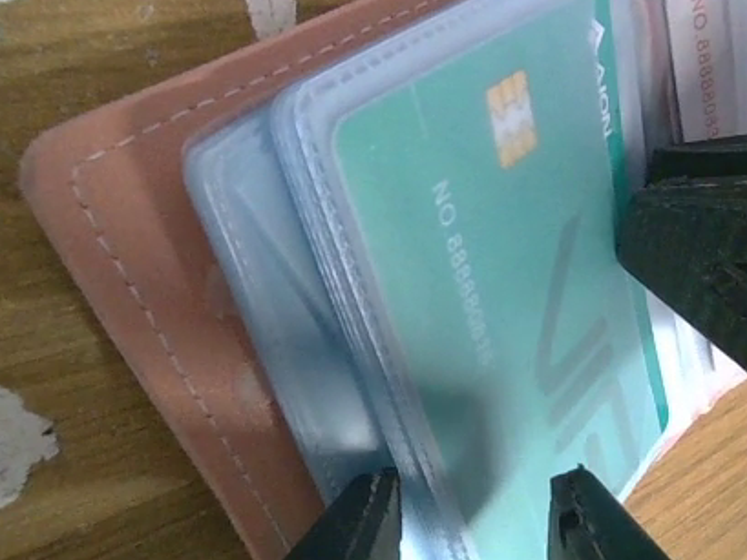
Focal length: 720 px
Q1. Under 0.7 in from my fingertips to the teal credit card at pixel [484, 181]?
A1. No

